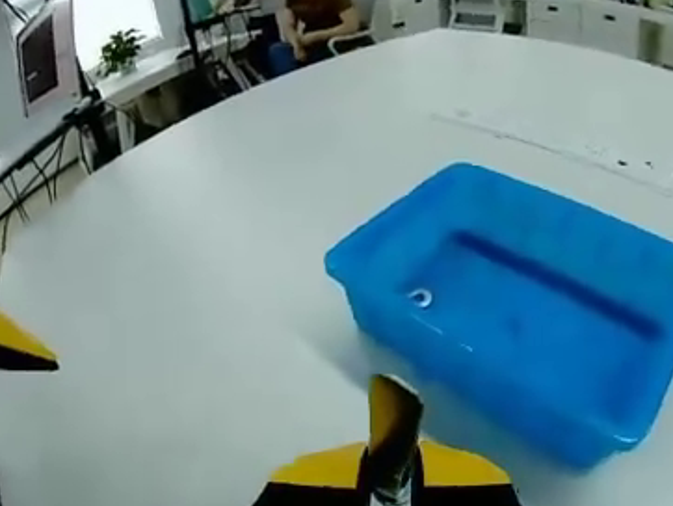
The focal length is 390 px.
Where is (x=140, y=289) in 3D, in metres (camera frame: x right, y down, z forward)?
(-0.167, 0.030, 0.303)

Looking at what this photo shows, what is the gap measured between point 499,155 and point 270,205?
0.725 feet

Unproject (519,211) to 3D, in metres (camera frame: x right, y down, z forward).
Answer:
(0.111, -0.026, 0.221)

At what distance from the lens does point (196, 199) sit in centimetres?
39.7

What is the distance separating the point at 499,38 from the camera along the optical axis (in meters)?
0.76

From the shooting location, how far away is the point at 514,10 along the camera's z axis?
1.96m

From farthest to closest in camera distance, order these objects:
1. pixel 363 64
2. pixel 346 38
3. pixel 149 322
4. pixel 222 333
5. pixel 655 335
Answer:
pixel 346 38 → pixel 363 64 → pixel 149 322 → pixel 222 333 → pixel 655 335

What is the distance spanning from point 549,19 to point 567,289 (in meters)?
2.31

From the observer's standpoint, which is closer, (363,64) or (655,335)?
(655,335)

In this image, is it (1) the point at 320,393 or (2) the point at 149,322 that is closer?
(1) the point at 320,393

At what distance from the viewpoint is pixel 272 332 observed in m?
0.24

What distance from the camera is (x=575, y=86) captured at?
0.47m

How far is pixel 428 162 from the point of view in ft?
1.17

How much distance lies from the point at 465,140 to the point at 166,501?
0.40m

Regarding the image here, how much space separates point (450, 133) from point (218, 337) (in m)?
0.31

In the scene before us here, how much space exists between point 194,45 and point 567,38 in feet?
6.47

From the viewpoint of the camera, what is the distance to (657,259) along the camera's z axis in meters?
0.16

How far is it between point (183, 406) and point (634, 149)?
18.17 inches

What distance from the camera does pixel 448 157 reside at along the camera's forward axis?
360mm

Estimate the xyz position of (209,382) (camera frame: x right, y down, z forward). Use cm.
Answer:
(-7.8, 7.7, 22.1)

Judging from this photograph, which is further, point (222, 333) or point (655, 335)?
point (222, 333)

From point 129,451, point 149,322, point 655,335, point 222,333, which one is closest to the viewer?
point 655,335

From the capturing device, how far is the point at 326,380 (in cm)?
20.6
